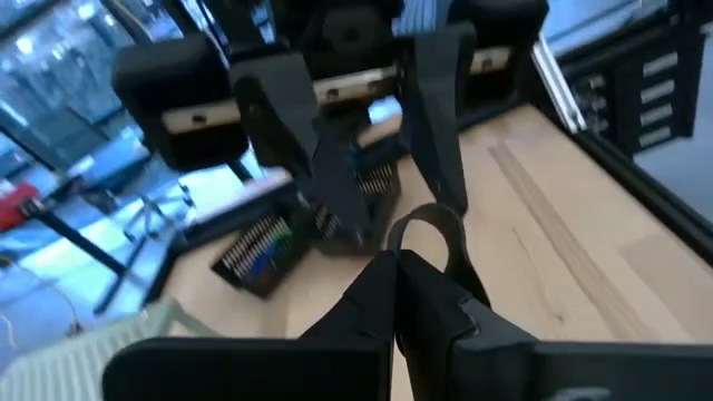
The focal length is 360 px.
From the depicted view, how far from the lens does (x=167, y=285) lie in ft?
2.22

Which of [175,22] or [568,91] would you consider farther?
[175,22]

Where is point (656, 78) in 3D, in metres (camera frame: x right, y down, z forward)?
(0.440, -0.186, 0.529)

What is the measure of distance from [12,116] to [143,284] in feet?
6.29

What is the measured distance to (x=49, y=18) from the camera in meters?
2.63

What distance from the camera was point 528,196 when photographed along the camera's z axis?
0.44m

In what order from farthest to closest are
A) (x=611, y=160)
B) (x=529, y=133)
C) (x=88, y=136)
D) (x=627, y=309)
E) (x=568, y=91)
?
(x=88, y=136) → (x=529, y=133) → (x=568, y=91) → (x=611, y=160) → (x=627, y=309)

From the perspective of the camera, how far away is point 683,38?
498 mm

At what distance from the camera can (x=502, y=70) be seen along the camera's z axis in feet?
0.62

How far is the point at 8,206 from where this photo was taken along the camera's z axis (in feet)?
6.55

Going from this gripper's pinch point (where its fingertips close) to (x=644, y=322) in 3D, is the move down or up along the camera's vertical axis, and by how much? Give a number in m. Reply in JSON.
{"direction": "down", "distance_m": 0.077}

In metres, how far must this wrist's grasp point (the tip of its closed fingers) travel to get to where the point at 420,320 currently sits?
0.03

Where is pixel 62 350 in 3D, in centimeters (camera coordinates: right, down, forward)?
(-30.6, 15.1, 36.8)

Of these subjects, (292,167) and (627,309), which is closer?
(292,167)

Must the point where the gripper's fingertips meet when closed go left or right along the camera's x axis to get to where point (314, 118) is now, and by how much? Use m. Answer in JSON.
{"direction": "left", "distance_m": 0.028}

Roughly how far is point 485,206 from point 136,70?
409mm

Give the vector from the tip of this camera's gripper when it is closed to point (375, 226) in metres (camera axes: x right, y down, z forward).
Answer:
(0.011, 0.010, 0.362)

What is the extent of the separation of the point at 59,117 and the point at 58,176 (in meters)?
0.99

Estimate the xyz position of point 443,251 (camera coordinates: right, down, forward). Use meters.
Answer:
(0.102, 0.057, 0.437)

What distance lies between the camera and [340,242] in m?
0.48

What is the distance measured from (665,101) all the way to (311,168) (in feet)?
2.16

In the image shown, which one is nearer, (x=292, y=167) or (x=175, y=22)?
(x=292, y=167)

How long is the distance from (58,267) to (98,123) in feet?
4.67

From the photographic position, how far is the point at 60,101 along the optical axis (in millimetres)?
2928

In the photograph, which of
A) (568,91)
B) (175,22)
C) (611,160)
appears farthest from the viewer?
(175,22)

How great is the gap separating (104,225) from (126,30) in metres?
1.75

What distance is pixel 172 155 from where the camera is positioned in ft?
0.54
